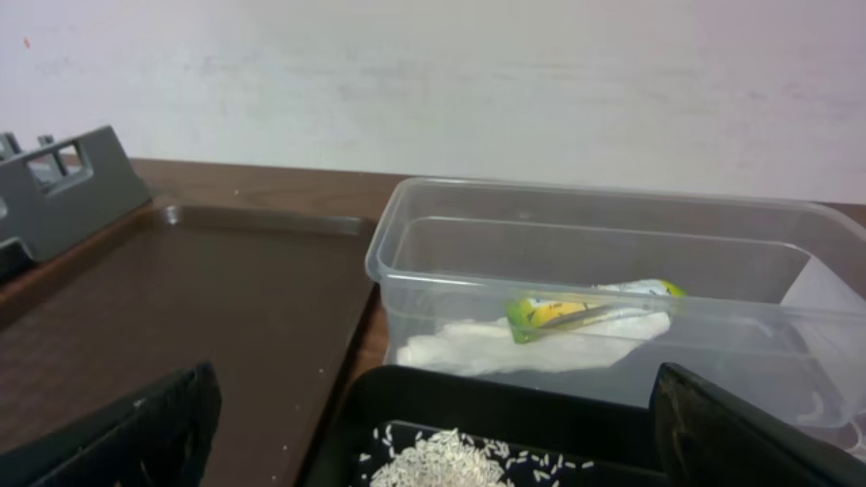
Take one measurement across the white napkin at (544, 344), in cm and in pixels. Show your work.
Physical size ≈ 16.1 cm
Endpoints: (397, 351), (652, 339)
Size in the image = √((652 − 397)² + (351 − 339)²) = 255 px
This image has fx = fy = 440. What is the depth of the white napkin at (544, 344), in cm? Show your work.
Depth = focal length × physical size / size in the image = 440 × 16.1 / 255 = 27.8 cm
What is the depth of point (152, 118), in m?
0.651
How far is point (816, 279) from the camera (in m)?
0.307
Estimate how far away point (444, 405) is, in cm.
26.9
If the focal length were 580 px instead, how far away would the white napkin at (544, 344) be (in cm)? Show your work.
Depth = focal length × physical size / size in the image = 580 × 16.1 / 255 = 36.6 cm
